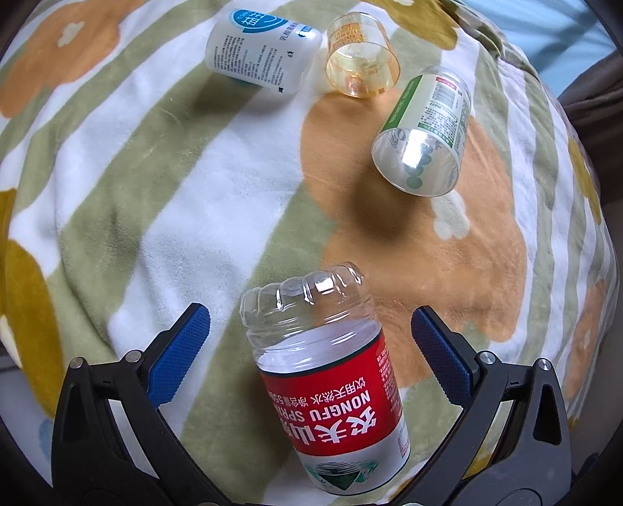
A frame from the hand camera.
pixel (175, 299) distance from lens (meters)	0.119
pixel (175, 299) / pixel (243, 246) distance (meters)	0.052
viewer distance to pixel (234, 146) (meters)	0.149
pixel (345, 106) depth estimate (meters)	0.177
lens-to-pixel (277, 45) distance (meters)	0.120
